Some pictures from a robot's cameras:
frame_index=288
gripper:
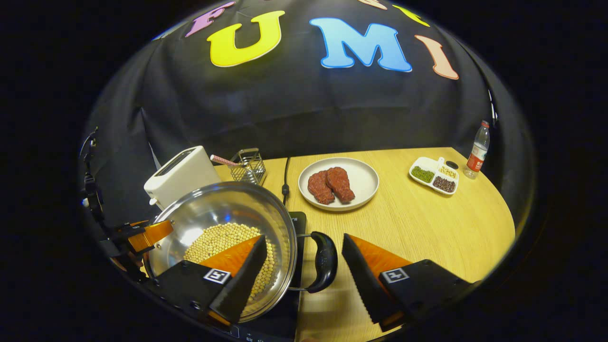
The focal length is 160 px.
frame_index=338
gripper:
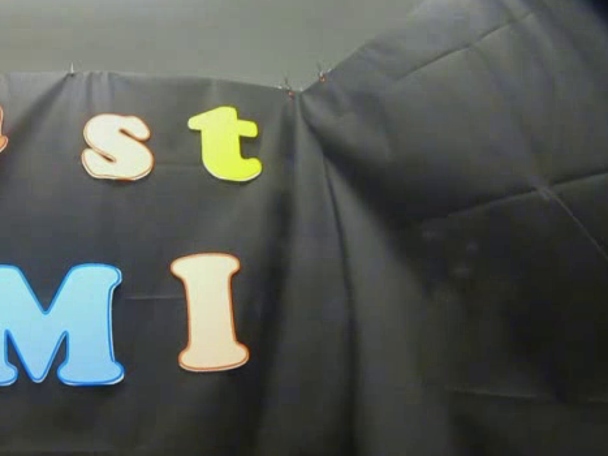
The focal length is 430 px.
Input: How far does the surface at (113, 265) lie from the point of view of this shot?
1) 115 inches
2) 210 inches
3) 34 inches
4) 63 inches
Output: 3
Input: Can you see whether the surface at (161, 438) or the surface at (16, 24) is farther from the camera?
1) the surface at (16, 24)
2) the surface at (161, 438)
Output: 1
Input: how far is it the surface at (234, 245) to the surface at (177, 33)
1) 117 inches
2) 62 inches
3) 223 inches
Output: 2
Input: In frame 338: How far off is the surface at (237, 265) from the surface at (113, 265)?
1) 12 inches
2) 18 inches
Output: 1
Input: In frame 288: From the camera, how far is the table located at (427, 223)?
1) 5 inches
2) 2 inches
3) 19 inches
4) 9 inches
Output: 4
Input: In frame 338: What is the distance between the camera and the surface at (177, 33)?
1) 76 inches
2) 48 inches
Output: 1
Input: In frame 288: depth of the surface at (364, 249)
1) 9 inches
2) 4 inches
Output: 2
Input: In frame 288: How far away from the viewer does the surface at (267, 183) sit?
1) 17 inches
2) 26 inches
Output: 1
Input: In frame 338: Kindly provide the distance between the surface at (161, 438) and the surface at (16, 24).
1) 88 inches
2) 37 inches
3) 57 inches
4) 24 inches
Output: 1
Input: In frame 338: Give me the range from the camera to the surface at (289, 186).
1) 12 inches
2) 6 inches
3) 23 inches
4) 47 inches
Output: 4
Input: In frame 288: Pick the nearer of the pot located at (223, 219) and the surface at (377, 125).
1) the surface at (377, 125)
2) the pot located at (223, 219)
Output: 2
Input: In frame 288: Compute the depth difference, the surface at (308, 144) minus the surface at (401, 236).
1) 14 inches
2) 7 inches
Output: 1
